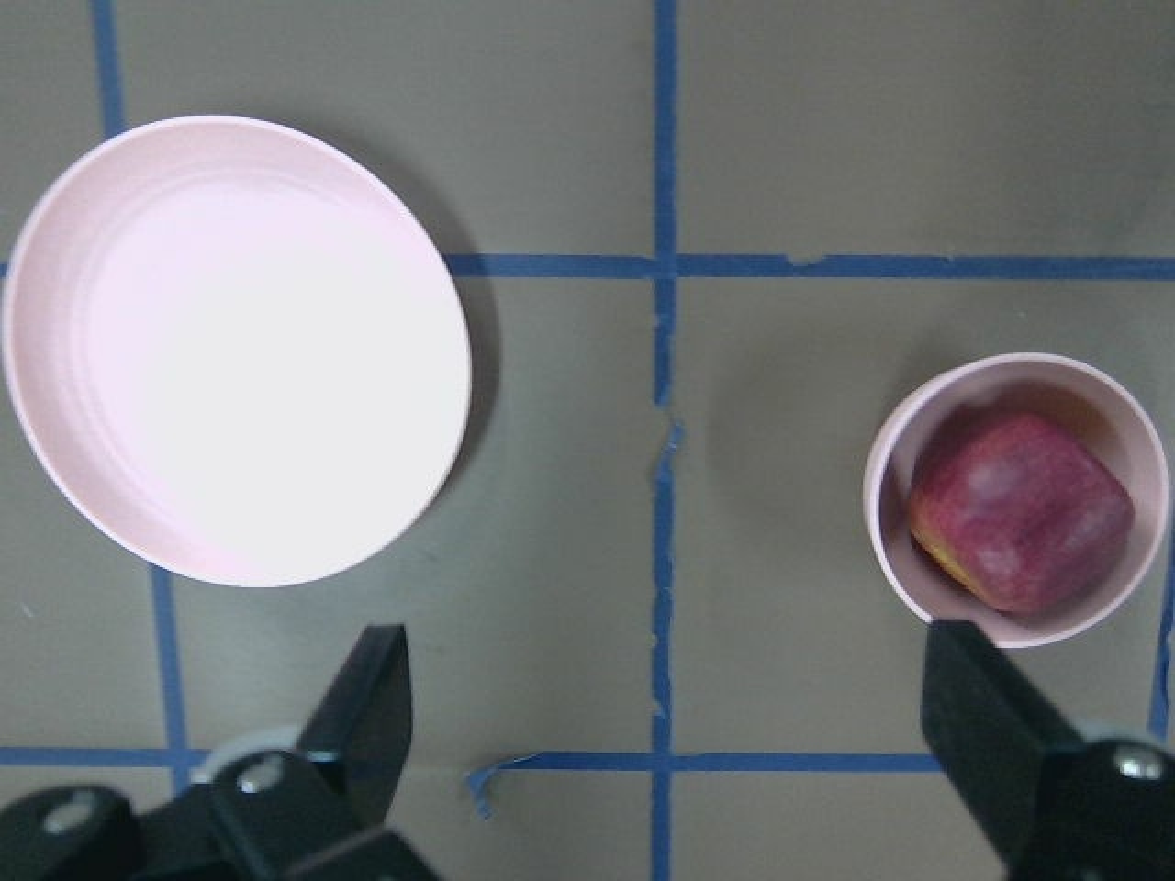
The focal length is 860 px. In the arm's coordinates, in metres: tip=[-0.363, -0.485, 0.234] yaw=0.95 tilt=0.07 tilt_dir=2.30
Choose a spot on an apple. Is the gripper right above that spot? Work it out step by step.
Apple: at (1014, 505)
Going straight down, the gripper lands at: (632, 449)
Offset right in the image ~ 0.147 m
Offset up in the image ~ -0.015 m
Image right, in the arm's axes = (cos(yaw), sin(yaw)) = (cos(0.95), sin(0.95)) = (0.582, 0.813)
Image up, in the arm's axes = (-sin(yaw), cos(yaw)) = (-0.813, 0.582)
Move = offset right * image right + offset up * image up = 0.147 * (0.582, 0.813) + (-0.015) * (-0.813, 0.582) = (0.098, 0.111) m
New position = tip + move = (-0.363, -0.485) + (0.098, 0.111) = (-0.265, -0.374) m
Length of the move = sqrt(0.098**2 + 0.111**2) = 0.148 m
Lined up (within 0.02 m)? 0.148 >= 0.02, so no
